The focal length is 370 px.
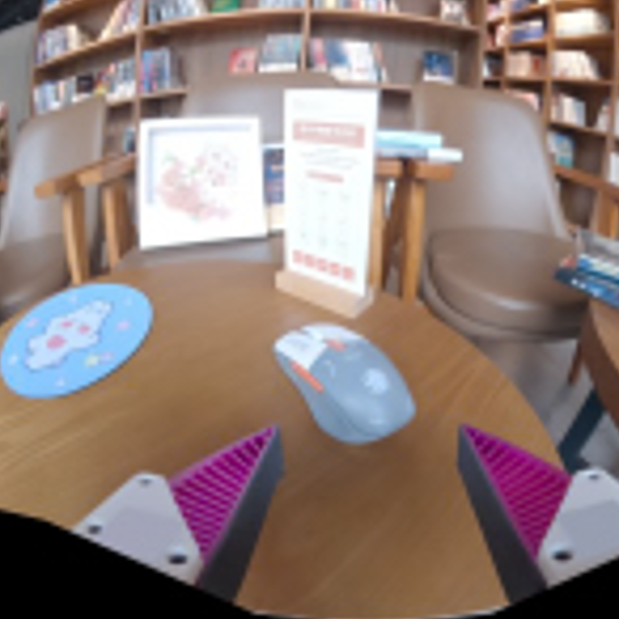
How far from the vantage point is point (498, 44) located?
257.5cm

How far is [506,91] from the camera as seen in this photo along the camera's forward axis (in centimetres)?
261.3

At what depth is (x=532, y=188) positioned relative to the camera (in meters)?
0.896

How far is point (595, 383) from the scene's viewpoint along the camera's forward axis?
0.319 metres

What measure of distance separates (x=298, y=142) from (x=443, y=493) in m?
0.322

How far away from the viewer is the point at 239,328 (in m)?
0.356

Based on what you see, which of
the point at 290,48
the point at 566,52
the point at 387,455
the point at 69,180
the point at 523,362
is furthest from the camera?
the point at 566,52

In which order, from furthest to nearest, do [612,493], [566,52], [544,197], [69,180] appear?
[566,52] > [544,197] > [69,180] > [612,493]

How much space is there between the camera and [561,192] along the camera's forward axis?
2239 mm

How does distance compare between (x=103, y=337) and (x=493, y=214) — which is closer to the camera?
(x=103, y=337)

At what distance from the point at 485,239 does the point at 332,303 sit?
0.626 meters

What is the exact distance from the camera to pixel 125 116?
1.774 m

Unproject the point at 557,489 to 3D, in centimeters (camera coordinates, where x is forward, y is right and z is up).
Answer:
(8.4, 7.2, -5.7)

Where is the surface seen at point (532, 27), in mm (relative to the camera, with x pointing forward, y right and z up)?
(1976, 1736, 2374)

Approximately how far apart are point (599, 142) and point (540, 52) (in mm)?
1126

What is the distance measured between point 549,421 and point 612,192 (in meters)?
0.661

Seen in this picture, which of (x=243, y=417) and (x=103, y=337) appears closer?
(x=243, y=417)

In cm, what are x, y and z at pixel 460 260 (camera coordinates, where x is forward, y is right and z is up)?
(71.7, 30.8, 10.0)

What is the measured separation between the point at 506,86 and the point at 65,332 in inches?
152.52

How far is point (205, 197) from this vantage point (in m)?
0.775

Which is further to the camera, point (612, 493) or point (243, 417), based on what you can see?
point (243, 417)

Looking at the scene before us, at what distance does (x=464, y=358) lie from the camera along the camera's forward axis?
0.311 meters

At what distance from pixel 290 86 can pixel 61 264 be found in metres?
0.739
